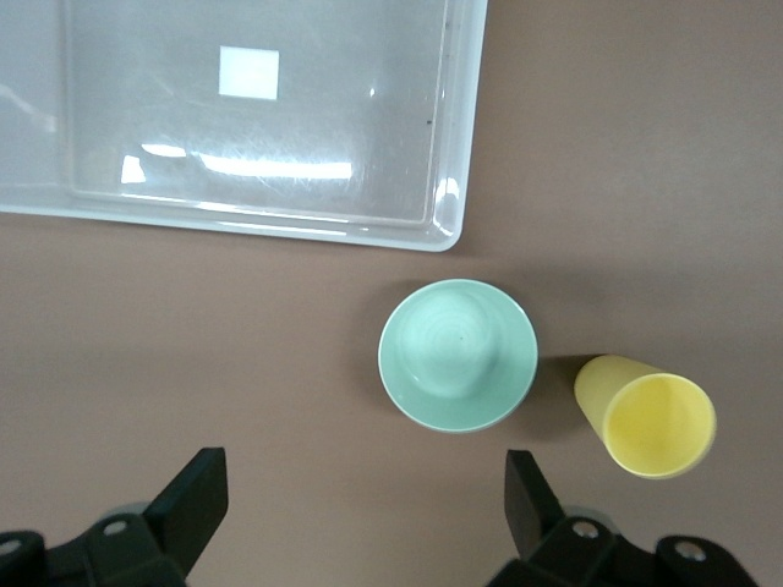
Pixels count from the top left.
| end effector lateral offset to the bowl at 455,355 (m; positive means left) | -0.061 |
| TCP lateral offset to the yellow cup at 647,418 (m; positive means left) | -0.199 |
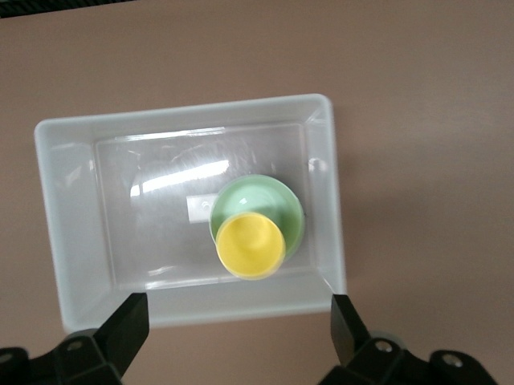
| end effector lateral offset to the box at 73,225 (m; use signs: + is left) | 0.214 |
| TCP lateral offset to the bowl at 269,204 (m; use signs: + is left) | -0.023 |
